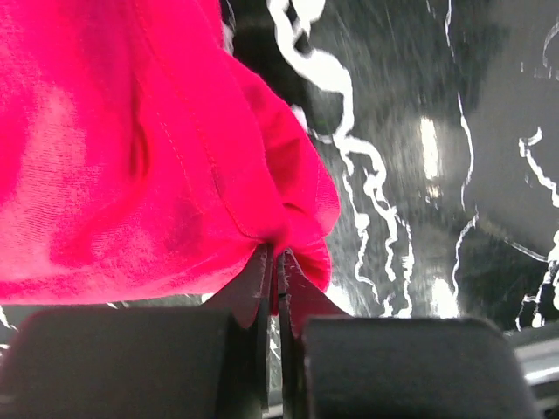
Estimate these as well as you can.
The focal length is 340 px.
How far from the camera would you say pixel x=439, y=168 is? Answer: around 157 millimeters
Which is more close to camera, pixel x=318, y=127 or pixel x=196, y=298? Answer: pixel x=318, y=127
Find the distance between pixel x=371, y=191 and the camera. Answer: around 159 millimeters
How far is pixel x=325, y=35 from me, looking through this camera? Answer: around 130 millimeters
Tell me the distance between pixel x=195, y=36 and pixel x=318, y=127. Answer: around 64 millimeters
please estimate depth for pixel x=195, y=36 Answer: around 99 millimeters
